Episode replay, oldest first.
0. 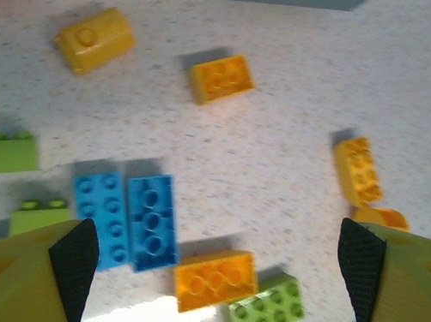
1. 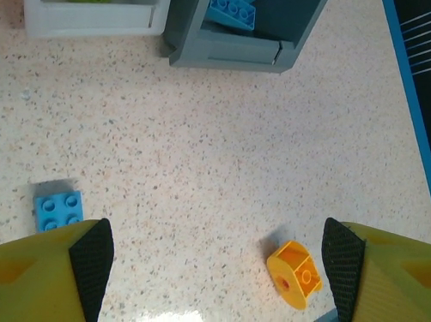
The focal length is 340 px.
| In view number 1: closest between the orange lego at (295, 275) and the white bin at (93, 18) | The white bin. |
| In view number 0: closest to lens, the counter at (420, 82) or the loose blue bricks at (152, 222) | The loose blue bricks. |
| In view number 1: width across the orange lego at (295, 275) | 5 cm. |
